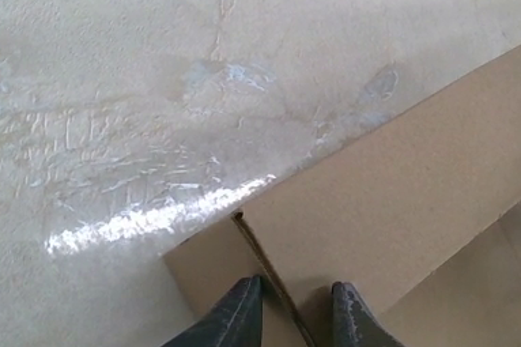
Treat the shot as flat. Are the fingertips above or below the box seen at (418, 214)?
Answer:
Below.
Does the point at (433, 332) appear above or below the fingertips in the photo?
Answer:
Below.
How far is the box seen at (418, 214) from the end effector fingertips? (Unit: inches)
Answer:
1.9 inches.
